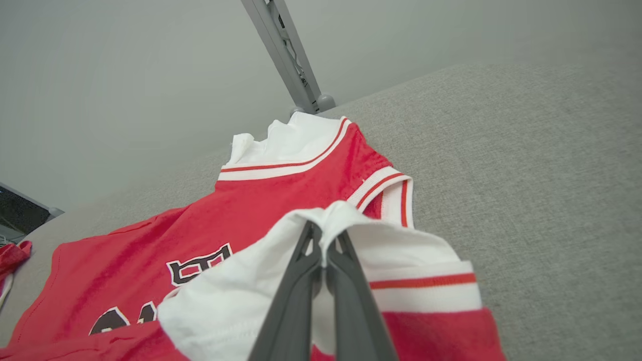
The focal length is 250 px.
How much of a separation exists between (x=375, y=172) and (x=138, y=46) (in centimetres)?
58.8

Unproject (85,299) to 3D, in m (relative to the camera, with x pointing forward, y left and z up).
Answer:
(0.232, 0.230, -0.097)

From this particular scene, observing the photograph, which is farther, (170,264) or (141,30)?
(141,30)

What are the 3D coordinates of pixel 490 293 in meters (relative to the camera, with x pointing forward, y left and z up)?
(0.130, -0.091, -0.050)

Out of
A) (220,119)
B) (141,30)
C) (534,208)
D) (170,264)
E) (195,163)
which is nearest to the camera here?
(534,208)

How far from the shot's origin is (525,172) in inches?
6.49

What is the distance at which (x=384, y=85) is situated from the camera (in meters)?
0.568

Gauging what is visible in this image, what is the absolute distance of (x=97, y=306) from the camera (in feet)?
0.737

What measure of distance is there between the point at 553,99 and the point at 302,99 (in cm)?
49.0

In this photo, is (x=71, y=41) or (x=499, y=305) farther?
(x=71, y=41)

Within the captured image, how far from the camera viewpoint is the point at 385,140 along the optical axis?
0.234 metres

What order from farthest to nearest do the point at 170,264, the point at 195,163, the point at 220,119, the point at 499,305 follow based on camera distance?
the point at 220,119 > the point at 195,163 > the point at 170,264 > the point at 499,305

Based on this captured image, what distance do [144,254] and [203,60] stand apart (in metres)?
0.452

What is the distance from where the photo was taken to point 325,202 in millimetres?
194

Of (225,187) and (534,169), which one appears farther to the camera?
(225,187)

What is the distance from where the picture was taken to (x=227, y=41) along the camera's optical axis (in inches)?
19.22

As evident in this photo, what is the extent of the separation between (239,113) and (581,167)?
618 millimetres

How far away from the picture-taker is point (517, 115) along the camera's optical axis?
0.650 feet

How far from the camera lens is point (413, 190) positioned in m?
0.186

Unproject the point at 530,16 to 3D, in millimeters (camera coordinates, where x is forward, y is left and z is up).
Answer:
(452, -408, 358)

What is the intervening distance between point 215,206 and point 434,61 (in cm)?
54.5

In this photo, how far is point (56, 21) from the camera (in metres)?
0.441

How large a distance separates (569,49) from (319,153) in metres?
0.274
